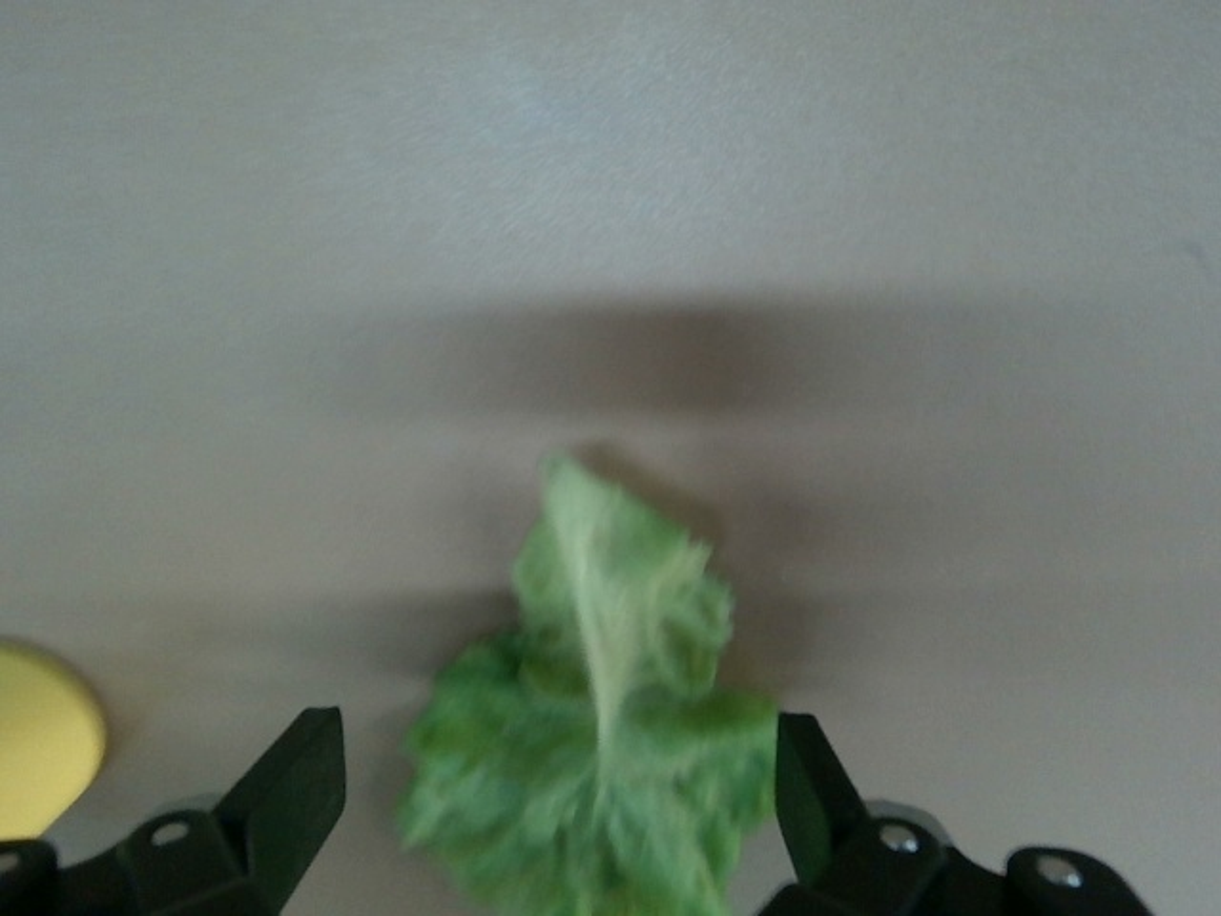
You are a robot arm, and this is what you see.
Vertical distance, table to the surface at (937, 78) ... 0 mm
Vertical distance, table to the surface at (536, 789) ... 18 mm
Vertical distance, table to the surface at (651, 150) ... 0 mm
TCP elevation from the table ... 57 mm
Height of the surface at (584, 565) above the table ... 33 mm
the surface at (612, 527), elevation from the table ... 29 mm
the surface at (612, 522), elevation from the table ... 29 mm
